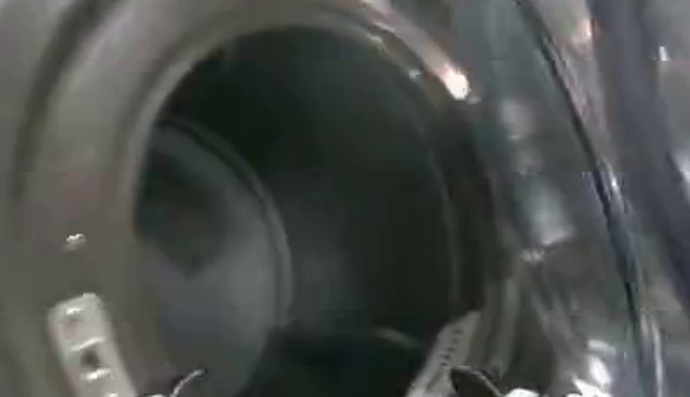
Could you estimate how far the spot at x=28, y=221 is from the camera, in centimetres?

Depth: 35.9 centimetres.

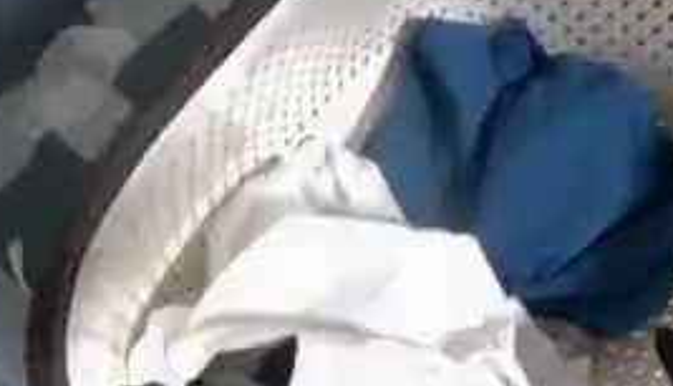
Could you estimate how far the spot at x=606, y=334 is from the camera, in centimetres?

Depth: 51.1 centimetres.

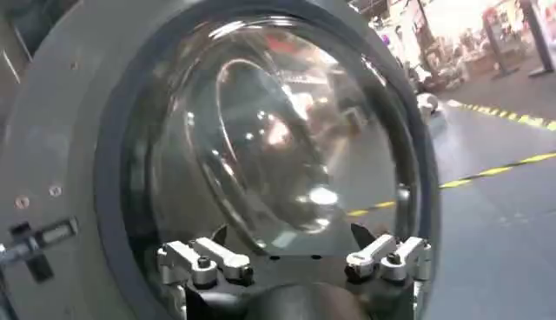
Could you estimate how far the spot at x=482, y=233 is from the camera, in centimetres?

Depth: 104.8 centimetres.

